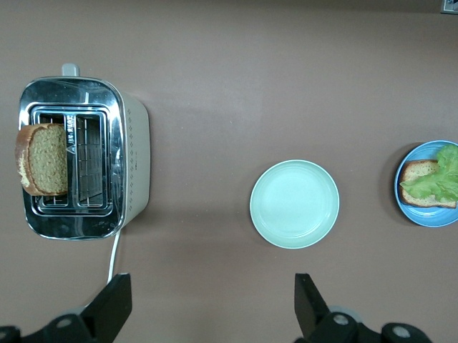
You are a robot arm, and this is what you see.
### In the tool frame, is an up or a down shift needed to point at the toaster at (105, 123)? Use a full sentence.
For pointing at the toaster at (105, 123), the required vertical shift in the gripper frame is up.

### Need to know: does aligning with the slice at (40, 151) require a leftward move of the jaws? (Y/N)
Y

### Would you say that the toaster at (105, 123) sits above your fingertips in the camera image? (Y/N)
Y.

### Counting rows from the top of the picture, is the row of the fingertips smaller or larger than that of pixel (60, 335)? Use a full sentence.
The row number is smaller for the fingertips.

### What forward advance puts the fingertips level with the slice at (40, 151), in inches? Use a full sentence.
For the fingertips to be even with the slice at (40, 151), the arm must advance 8.9 in.

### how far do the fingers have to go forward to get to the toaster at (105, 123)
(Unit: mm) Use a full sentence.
To be level with the toaster at (105, 123), the gripper must still advance 255 mm.

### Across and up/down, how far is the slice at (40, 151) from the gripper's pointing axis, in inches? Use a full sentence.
In gripper coordinates, pointing the fingers straight at the slice at (40, 151) calls for a shift of 10.1 in to the left and 2.9 in up.

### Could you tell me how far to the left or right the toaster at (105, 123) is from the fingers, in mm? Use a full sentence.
Laterally, the toaster at (105, 123) lies away from the gripper tips by 177 mm to the left.

